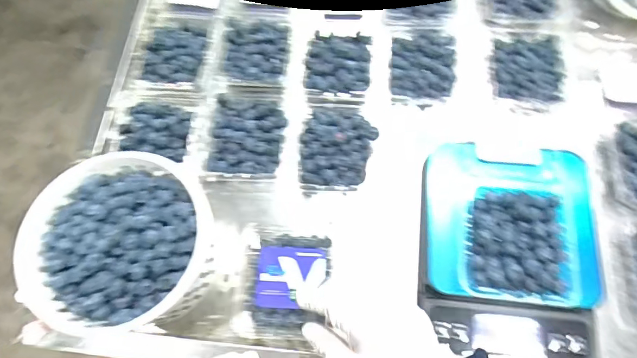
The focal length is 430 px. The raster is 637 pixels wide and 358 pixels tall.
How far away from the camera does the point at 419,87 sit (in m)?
0.576

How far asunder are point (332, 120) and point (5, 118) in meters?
1.577

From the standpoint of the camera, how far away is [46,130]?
161.1cm

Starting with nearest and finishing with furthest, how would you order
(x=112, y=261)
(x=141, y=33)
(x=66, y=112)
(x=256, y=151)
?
(x=112, y=261) → (x=256, y=151) → (x=141, y=33) → (x=66, y=112)

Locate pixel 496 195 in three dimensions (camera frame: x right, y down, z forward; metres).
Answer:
(0.194, 0.017, 0.472)

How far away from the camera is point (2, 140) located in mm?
1558

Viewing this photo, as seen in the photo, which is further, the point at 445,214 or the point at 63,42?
the point at 63,42

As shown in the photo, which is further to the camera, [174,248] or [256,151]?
[256,151]

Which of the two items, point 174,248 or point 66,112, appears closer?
point 174,248

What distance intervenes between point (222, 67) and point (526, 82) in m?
0.413

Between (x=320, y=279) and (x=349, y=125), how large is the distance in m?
0.199

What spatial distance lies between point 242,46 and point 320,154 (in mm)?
199

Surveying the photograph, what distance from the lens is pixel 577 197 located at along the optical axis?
484 millimetres

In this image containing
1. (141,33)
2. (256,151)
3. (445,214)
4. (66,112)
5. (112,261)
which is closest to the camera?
(112,261)

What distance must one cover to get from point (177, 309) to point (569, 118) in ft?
1.824

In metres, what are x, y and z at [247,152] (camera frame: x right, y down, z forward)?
(-0.090, -0.034, 0.543)

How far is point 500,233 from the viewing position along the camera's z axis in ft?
1.497

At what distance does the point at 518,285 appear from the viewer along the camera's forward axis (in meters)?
0.435

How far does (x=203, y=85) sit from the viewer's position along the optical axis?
1.949 feet

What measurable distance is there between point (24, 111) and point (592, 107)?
1768 millimetres

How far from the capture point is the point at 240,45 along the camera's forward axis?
607mm

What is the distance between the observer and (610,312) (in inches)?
19.45

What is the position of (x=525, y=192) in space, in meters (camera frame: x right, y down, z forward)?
(0.226, 0.015, 0.472)
